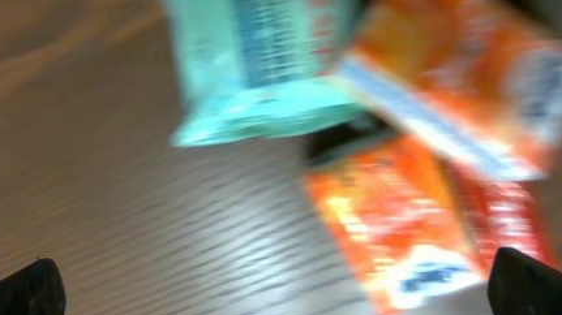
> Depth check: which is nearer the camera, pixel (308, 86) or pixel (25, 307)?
Pixel (25, 307)
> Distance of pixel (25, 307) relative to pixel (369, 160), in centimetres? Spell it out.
Twelve centimetres
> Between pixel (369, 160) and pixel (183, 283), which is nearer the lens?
Pixel (369, 160)
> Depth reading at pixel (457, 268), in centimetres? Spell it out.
Seventeen centimetres
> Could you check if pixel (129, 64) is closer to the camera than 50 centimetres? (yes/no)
Yes
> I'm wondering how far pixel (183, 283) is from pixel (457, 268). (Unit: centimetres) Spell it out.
Thirteen centimetres
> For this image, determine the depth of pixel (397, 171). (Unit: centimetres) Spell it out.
Sixteen centimetres
